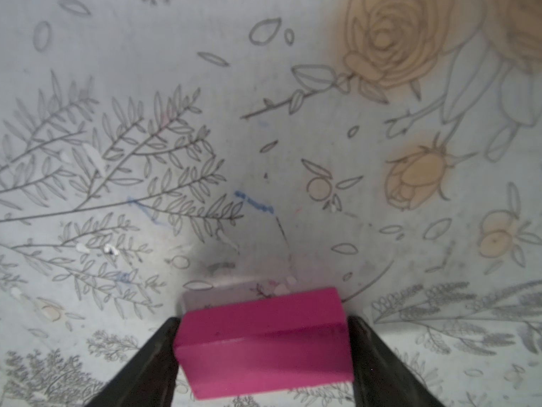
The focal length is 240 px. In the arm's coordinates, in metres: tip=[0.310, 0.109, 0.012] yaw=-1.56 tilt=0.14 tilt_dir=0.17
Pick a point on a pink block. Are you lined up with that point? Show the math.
Pink block: pixel (275, 344)
Where the gripper would land: (265, 330)
Gap right in the image: about 0.004 m
Gap up in the image: about 0.006 m, ignoring height (the point only appears below the landing spot because of the viewpoint)
Image right, in the arm's axes = (cos(yaw), sin(yaw)) = (cos(-1.56), sin(-1.56)) = (0.011, -1.000)
Image up, in the arm's axes = (-sin(yaw), cos(yaw)) = (1.000, 0.011)
Move = gap right * image right + gap up * image up = 0.004 * (0.011, -1.000) + 0.006 * (1.000, 0.011) = (0.006, -0.004) m
Target = tip + move = (0.310, 0.109) + (0.006, -0.004) = (0.316, 0.105) m
Distance to move = sqrt(0.006^2 + (-0.004)^2) = 0.007 m
Lined up (within 0.02 m)? 0.007 < 0.02, so yes
